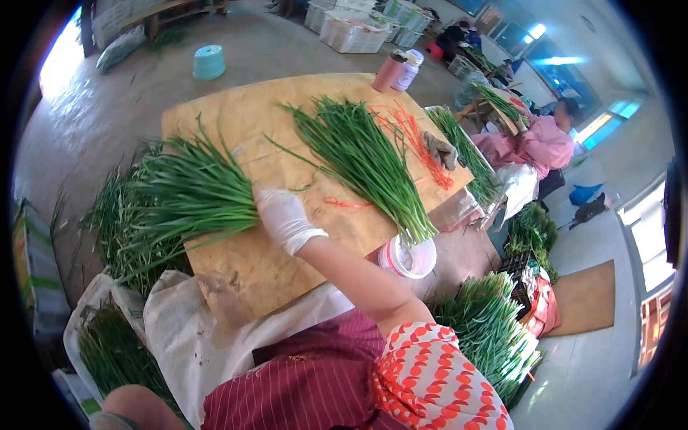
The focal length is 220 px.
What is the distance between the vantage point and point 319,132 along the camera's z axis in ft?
1.771

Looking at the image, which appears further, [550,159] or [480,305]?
[550,159]

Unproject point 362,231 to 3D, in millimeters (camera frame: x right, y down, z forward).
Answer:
(34, 38, 475)

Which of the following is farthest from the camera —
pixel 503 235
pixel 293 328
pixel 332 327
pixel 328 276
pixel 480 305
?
pixel 503 235

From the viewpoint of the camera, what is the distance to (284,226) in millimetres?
313

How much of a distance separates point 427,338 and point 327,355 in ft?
0.581

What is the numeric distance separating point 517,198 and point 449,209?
54.7 centimetres

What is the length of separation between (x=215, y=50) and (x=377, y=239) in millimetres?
1637

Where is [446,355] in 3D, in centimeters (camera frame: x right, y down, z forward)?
(10.9, 15.3, 18.5)

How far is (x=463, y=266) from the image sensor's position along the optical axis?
45.00 inches

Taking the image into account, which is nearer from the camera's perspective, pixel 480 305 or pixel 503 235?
pixel 480 305

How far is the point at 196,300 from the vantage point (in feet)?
1.195

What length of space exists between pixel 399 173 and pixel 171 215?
511 millimetres

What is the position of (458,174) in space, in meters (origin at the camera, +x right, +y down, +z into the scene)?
(0.376, -0.133, 0.667)

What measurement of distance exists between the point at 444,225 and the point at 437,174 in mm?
460

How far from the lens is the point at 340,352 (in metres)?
0.319

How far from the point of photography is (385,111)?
0.700 meters

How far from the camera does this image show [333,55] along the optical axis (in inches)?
66.36

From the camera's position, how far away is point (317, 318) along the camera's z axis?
388 millimetres

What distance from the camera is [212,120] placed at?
45.8cm

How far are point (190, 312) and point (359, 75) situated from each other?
0.929m

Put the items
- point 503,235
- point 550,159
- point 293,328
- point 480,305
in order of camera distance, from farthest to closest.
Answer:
point 503,235 → point 550,159 → point 480,305 → point 293,328

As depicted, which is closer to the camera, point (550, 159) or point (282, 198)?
point (282, 198)
